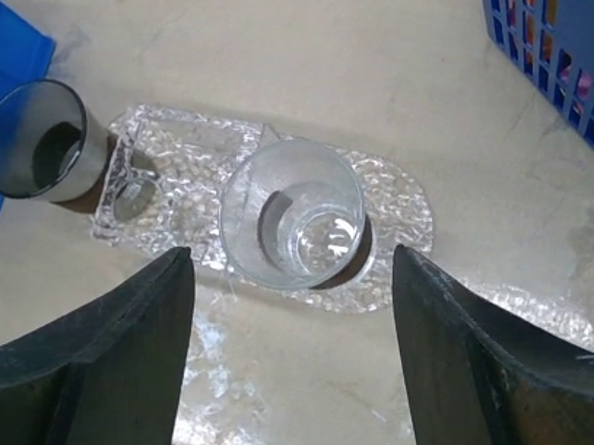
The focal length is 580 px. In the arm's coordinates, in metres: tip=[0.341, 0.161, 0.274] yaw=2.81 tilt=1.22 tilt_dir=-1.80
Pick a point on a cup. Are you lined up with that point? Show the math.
Cup: at (295, 228)
Spot straight below the gripper: (400, 338)
Error right in the picture ≈ -0.069 m
Error up in the picture ≈ 0.078 m
Picture right, in the arm's axes = (cos(yaw), sin(yaw)) = (cos(2.81), sin(2.81)) = (-0.946, 0.326)
Picture up, in the arm's axes = (-sin(yaw), cos(yaw)) = (-0.326, -0.946)
Move = error right × picture right + error up × picture up = -0.069 × (-0.946, 0.326) + 0.078 × (-0.326, -0.946) = (0.040, -0.096) m
Target = tip + move = (0.341, 0.161) + (0.040, -0.096) = (0.381, 0.065) m
Length of the move = √(0.040² + (-0.096)²) = 0.104 m
Lined up (within 0.02 m)? 0.104 ≥ 0.02, so no
